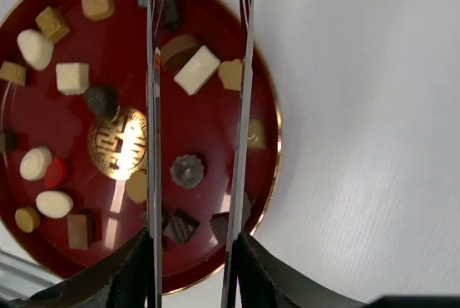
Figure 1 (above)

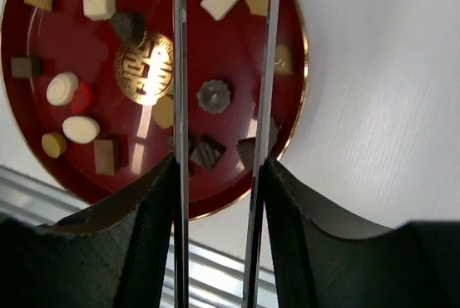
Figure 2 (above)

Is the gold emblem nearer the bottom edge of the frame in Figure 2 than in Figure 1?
no
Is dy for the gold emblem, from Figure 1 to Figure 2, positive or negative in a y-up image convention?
positive
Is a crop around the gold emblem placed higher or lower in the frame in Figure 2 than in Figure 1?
higher
